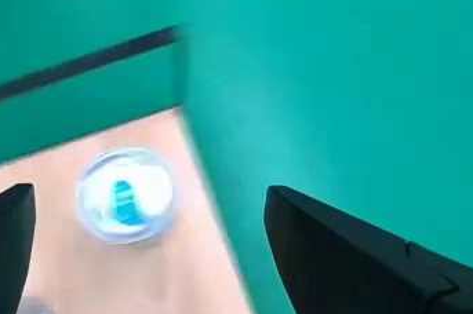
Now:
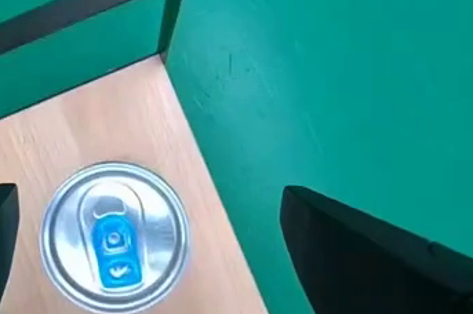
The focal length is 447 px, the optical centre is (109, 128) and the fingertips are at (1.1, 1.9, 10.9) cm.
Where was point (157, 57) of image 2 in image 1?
[174, 109]
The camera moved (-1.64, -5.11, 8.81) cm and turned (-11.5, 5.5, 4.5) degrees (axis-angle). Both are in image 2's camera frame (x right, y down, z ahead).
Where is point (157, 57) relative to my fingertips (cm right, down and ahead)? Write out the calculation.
In image 1: (174, 109)
Lens distortion: small
With the camera's turn undone = (174, 109) rotated by (11.5, -5.5, -4.5) degrees = (127, 14)
Shift in y = 14 - 57 = -43 px
Pixels from centre = 14 - 128 = -114 px
Depth = (focal length · move down - pixels from centre · move ahead) / shift = (447 · (-5.11) - (-114) · 8.81) / (-43) = (-2284.17 - (-1004.34)) / (-43) = -1279.83 / (-43) = 29.8 cm
Right of the camera = (x - centre x) · depth / focal length = (157 - 109) · 29.8 / 447 = 3.2 cm
Down from the camera = (y - centre y) · depth / focal length = (57 - 128) · 29.8 / 447 = -4.7 cm
From the fingertips = (right, down, depth) - fingertips = (3.2, -4.7, 29.8) - (1.1, 1.9, 10.9) = (2.1, -6.6, 18.9) cm
Between the fingers? no
